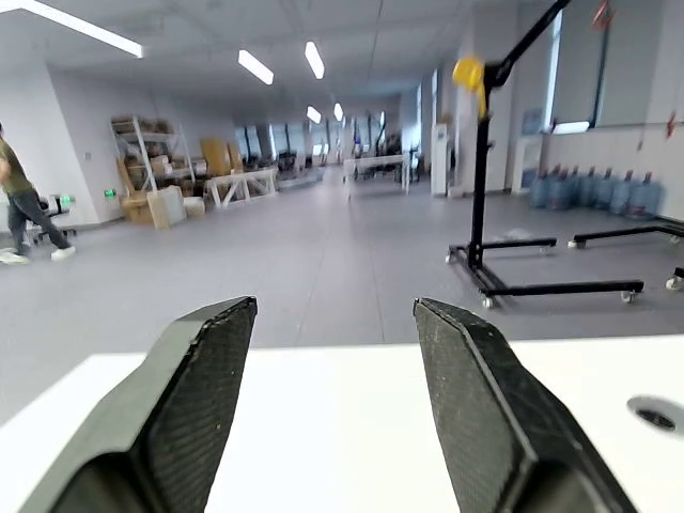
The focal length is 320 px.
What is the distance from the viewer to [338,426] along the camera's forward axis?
1.094 ft

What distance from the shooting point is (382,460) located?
0.968 ft

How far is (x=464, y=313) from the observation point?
81 mm

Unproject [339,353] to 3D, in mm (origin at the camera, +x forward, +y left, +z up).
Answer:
(445, 4, -101)

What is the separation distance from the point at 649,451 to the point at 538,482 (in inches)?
13.55

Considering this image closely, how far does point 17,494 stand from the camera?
0.285 meters

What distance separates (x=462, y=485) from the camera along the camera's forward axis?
6.9cm

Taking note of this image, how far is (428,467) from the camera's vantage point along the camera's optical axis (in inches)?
11.18

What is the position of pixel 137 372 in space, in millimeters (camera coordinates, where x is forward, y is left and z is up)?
(60, 38, -17)

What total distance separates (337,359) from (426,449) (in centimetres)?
16.5

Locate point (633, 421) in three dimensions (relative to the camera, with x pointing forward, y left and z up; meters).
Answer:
(0.303, -0.274, -0.134)

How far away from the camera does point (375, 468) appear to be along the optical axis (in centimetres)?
28.8

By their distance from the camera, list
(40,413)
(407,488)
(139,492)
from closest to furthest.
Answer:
(139,492) → (407,488) → (40,413)

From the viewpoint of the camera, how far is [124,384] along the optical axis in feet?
0.188

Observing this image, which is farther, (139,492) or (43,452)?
(43,452)

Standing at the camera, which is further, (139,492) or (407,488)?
(407,488)

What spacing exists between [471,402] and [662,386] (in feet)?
1.390

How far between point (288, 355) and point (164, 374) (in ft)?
1.322

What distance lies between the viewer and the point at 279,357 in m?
0.448

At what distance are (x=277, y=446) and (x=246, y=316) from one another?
0.908 ft

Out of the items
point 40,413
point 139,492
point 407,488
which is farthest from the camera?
point 40,413

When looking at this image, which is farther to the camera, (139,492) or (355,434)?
(355,434)

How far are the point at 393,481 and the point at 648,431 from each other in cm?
23.8
